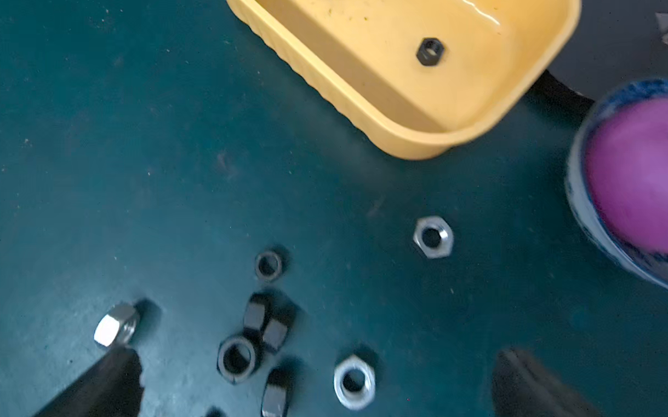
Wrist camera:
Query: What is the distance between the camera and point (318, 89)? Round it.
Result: Approximately 11 inches
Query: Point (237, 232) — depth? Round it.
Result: Approximately 10 inches
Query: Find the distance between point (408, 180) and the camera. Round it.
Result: Approximately 11 inches
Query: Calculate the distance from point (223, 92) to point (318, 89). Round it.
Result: Approximately 3 inches
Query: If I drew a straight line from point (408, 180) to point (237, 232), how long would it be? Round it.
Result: Approximately 5 inches
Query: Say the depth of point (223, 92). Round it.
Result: Approximately 11 inches
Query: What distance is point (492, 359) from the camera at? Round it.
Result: Approximately 10 inches
